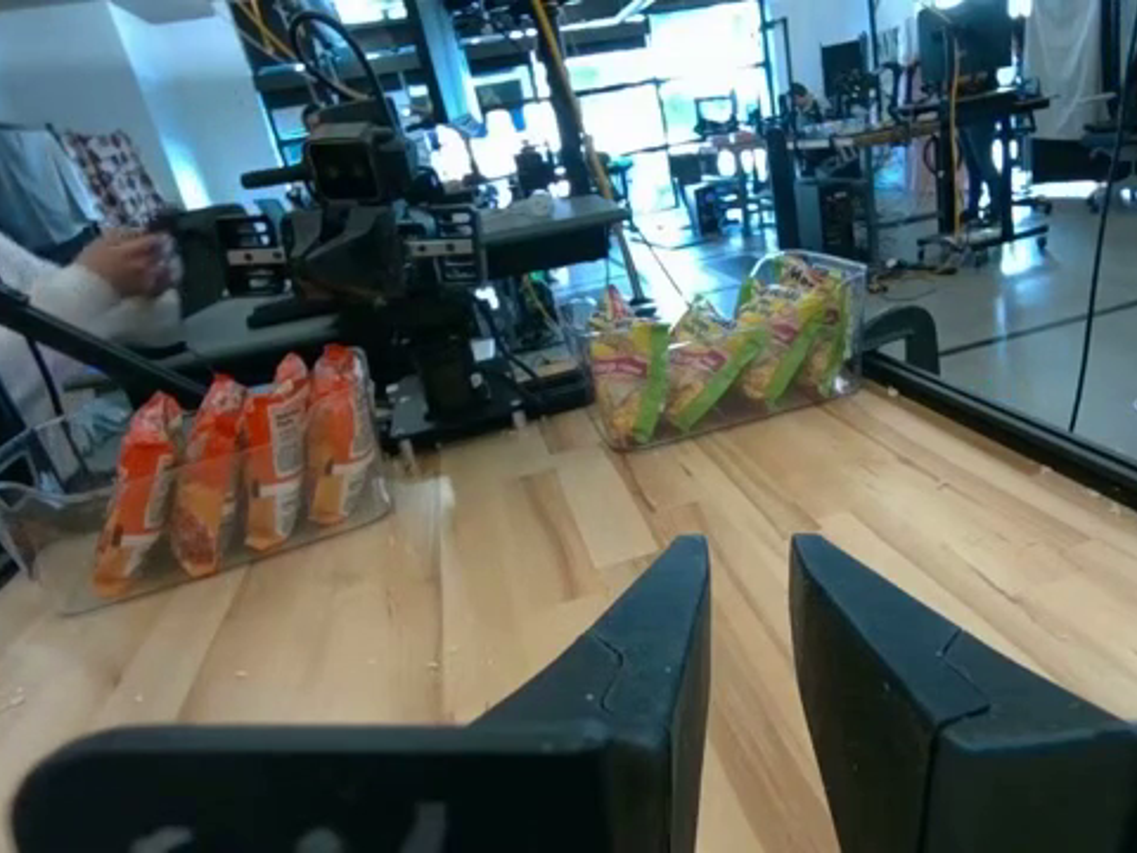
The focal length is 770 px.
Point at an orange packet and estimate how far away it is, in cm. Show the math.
Pixel: (207, 475)
Endpoints: (193, 574), (226, 377)
Size in the image = √((226 - 193)² + (574 - 377)²) = 200 px
True size ≈ 15.3 cm
Distance from the camera = focal length · true size / size in the image = 770 · 15.3 / 200 = 58.9 cm
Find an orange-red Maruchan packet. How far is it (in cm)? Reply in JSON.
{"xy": [150, 446], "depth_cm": 53.0}
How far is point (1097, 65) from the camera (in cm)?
418.2
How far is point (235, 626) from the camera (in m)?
0.48
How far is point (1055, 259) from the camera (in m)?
4.71
